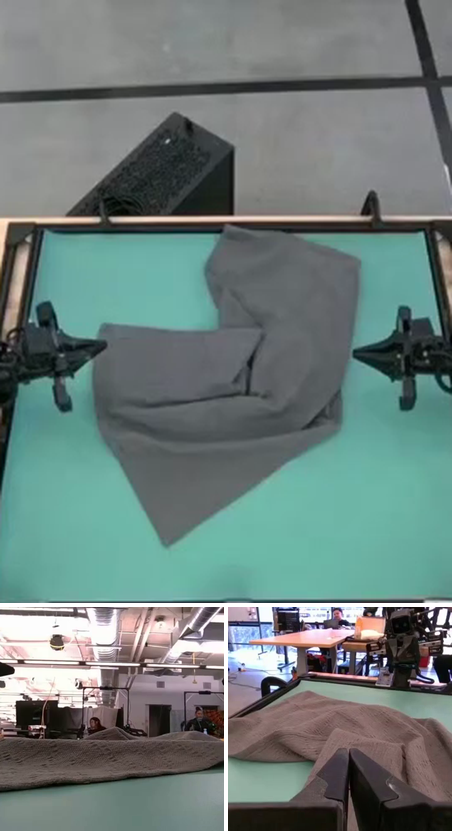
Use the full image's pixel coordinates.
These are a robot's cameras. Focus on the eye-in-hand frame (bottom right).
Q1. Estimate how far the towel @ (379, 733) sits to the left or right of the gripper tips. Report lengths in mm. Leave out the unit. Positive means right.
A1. +86

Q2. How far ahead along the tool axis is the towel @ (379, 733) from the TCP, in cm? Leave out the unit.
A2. 27.6

